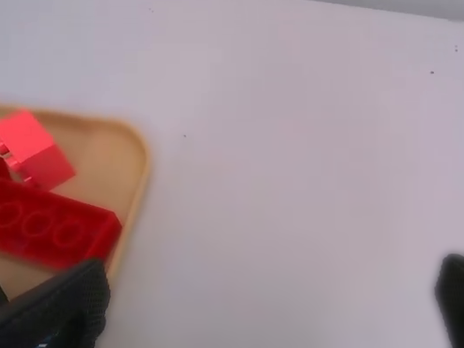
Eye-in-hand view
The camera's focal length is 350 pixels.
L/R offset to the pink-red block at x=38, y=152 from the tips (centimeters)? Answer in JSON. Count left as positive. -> {"left_cm": 12.4}
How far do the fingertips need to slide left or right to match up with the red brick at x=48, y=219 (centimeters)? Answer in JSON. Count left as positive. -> {"left_cm": 10.9}
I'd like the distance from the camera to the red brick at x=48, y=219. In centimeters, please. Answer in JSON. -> {"result_cm": 16.6}
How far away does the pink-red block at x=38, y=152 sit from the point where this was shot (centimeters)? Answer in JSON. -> {"result_cm": 18.0}
